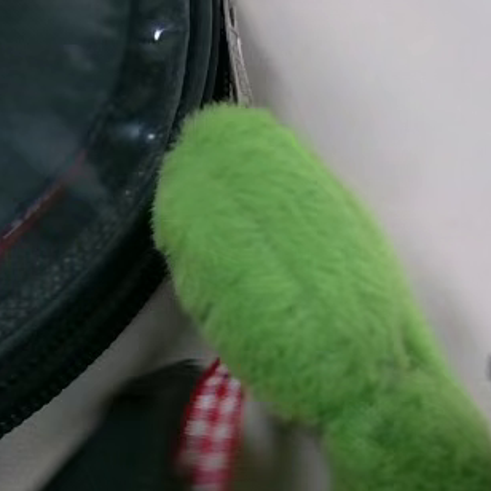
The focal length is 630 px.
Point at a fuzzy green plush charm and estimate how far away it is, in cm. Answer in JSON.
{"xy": [316, 349], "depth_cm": 8.5}
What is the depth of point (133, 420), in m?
0.081
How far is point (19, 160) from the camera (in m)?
0.107
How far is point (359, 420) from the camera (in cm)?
8.5
